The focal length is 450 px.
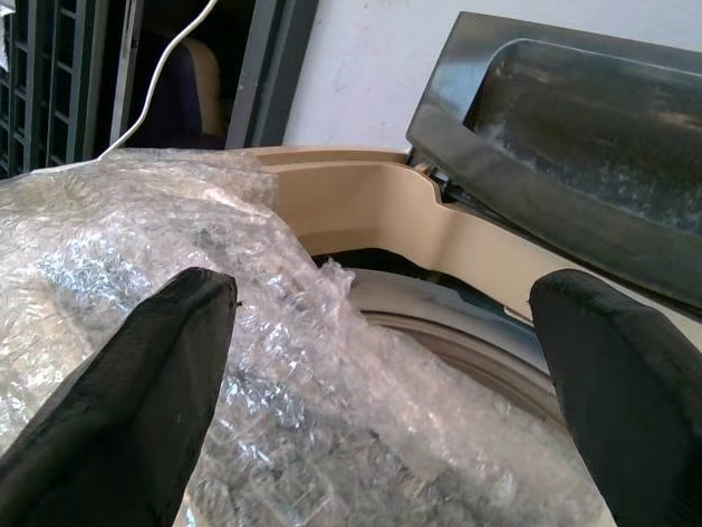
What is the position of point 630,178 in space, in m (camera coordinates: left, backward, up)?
(-0.209, -0.339, 0.064)

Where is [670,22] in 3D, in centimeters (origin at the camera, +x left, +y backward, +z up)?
(-32.0, -45.4, 24.2)

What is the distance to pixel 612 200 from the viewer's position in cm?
34.4

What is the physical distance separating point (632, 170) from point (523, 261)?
0.10 m

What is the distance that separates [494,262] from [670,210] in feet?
0.43

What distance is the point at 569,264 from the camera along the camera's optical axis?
0.35 meters

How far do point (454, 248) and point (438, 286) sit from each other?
4.5 centimetres

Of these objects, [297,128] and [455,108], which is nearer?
[455,108]

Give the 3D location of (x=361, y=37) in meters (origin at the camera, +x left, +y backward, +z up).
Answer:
(-0.016, -0.714, 0.359)

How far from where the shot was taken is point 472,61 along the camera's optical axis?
424 millimetres

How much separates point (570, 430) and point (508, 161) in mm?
327

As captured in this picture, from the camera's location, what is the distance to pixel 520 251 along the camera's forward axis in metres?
0.38

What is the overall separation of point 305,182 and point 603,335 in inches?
13.42

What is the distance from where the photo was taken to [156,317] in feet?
0.23

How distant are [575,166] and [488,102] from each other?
0.336 ft

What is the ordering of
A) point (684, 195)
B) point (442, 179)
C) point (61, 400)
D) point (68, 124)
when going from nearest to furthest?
point (61, 400) → point (684, 195) → point (442, 179) → point (68, 124)

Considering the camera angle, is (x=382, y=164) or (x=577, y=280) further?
(x=382, y=164)

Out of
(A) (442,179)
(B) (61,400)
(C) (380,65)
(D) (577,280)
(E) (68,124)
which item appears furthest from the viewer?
(E) (68,124)

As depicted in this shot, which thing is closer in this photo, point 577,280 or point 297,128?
point 577,280

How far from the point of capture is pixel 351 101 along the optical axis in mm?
729

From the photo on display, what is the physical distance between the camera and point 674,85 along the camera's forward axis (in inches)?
13.15

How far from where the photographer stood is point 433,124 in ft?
1.39

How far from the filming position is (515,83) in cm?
40.1
